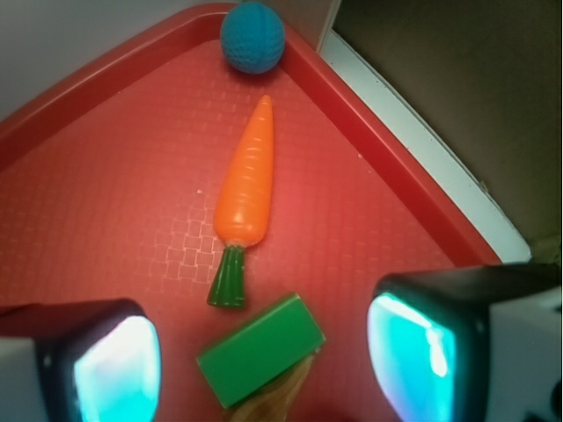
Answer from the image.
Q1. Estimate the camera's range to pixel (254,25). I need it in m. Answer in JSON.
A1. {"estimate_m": 0.157}

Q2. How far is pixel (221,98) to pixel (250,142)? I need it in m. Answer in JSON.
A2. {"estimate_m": 0.047}

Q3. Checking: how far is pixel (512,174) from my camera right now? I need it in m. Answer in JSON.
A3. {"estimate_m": 0.174}

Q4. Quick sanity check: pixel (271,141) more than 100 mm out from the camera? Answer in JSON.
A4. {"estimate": true}

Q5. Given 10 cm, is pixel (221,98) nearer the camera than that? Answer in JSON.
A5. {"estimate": false}

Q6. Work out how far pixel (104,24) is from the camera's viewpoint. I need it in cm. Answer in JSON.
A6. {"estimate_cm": 16.2}

